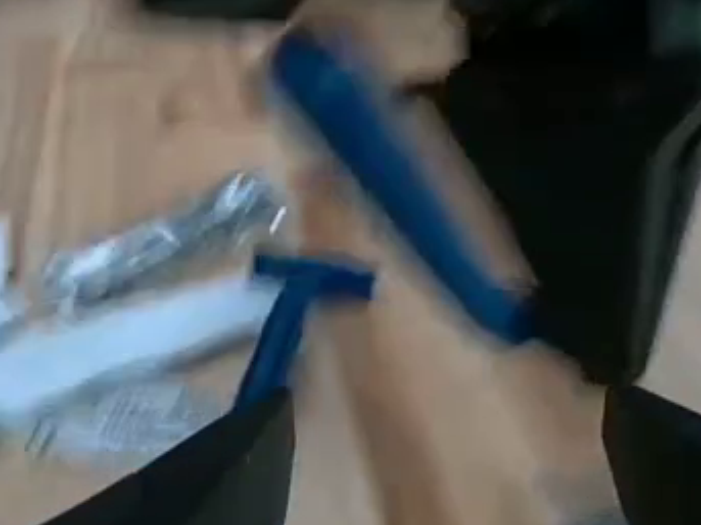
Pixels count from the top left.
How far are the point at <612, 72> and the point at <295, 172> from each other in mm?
169
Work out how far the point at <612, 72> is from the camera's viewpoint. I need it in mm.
103
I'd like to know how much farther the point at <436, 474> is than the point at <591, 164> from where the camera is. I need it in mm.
42
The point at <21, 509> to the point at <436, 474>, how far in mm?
96
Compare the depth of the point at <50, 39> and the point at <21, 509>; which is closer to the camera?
point at <21, 509>
